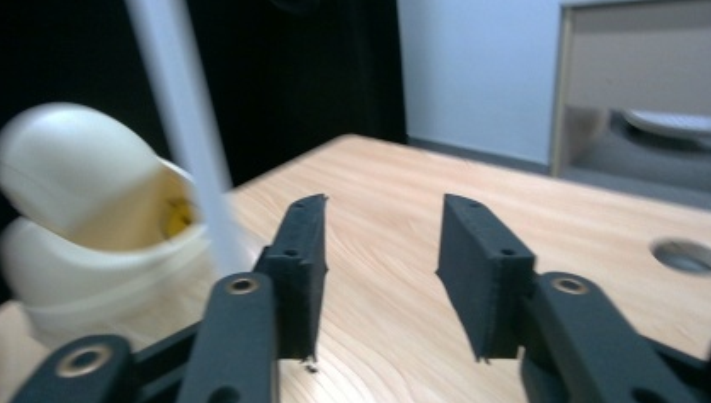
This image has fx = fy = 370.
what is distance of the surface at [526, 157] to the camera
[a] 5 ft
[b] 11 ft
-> a
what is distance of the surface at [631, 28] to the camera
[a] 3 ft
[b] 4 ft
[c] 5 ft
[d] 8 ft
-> b
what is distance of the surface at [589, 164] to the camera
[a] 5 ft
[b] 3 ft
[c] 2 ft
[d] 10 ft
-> a
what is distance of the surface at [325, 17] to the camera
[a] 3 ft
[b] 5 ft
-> b
